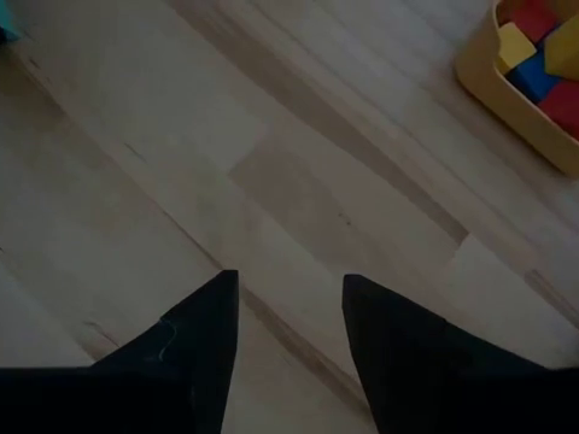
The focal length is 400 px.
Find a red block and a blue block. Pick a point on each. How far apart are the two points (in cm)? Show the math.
Red block: pixel (539, 22), depth: about 28.7 cm
Blue block: pixel (528, 77), depth: about 27.3 cm
Difference across the image: about 4.9 cm
Depth difference = 28.7 - 27.3 = 1.4 cm
Total distance = sqrt(difference across the image^2 + depth difference^2) = sqrt(4.9^2 + 1.4^2) = 5.1 cm
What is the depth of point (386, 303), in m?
0.084
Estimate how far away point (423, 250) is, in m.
0.271
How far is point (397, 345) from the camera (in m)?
0.073
